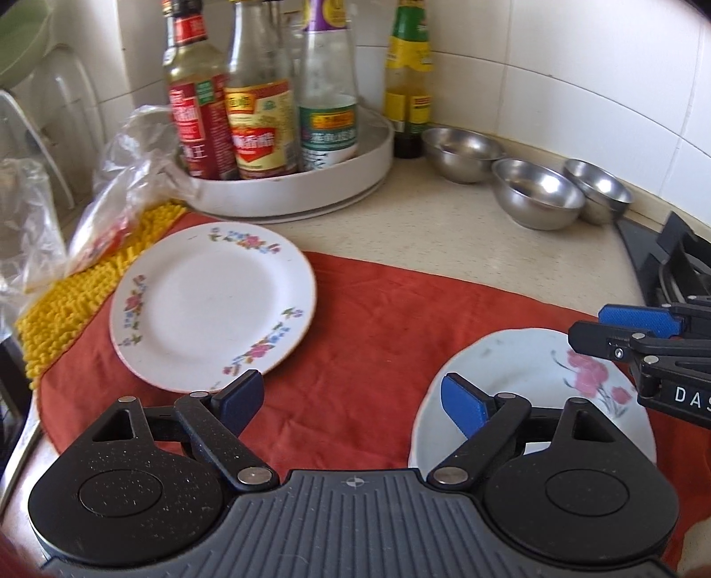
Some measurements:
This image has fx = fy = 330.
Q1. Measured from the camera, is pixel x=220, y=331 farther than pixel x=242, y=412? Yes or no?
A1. Yes

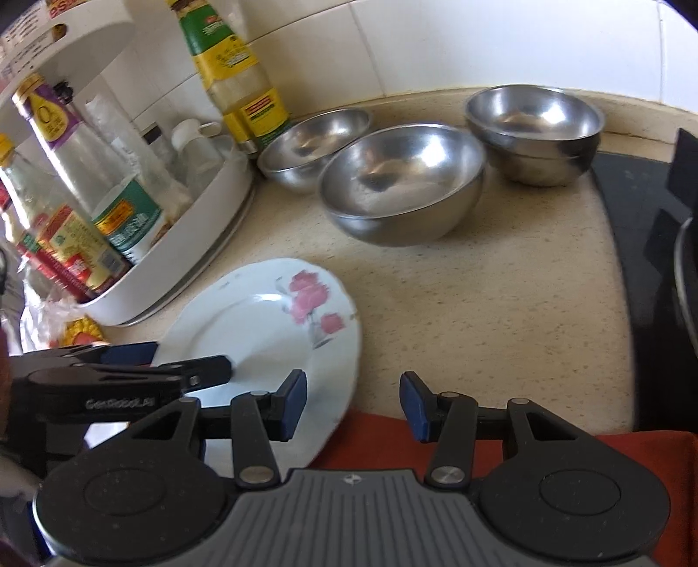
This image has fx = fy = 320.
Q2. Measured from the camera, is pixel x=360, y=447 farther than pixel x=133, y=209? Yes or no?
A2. No

